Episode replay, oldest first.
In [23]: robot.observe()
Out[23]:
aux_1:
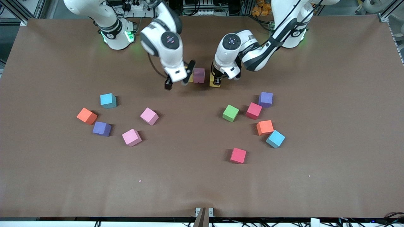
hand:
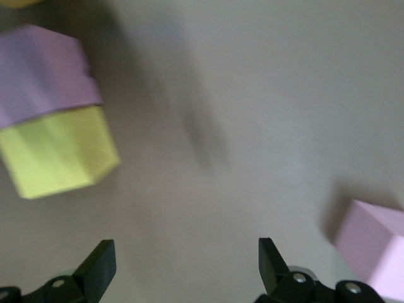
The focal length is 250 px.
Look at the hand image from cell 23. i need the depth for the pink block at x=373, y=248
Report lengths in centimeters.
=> 21.3 centimetres.
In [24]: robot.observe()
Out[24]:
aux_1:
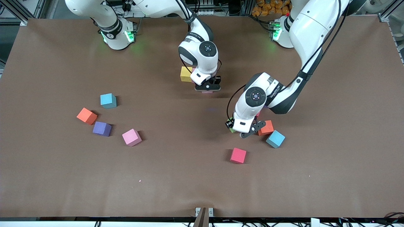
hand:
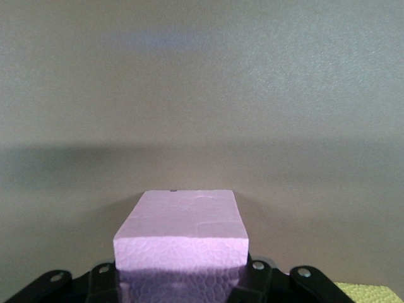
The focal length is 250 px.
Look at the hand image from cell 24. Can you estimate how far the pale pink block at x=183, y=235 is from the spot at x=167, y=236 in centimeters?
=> 0.7 centimetres.
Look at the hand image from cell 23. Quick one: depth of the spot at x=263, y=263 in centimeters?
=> 13.5 centimetres.
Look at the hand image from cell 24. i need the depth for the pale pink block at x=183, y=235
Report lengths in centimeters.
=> 10.6 centimetres.
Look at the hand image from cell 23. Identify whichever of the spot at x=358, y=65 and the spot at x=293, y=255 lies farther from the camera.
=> The spot at x=293, y=255.
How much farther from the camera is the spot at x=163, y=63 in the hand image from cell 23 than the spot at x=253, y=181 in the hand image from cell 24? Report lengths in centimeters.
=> 5.7 centimetres.
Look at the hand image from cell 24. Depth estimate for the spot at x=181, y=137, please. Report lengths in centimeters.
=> 16.2 centimetres.
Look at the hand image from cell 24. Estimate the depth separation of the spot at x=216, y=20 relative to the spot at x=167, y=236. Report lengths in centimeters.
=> 4.6 centimetres.
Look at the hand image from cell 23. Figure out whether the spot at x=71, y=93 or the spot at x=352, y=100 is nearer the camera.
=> The spot at x=71, y=93.
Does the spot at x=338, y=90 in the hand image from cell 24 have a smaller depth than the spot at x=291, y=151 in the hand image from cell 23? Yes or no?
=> Yes.
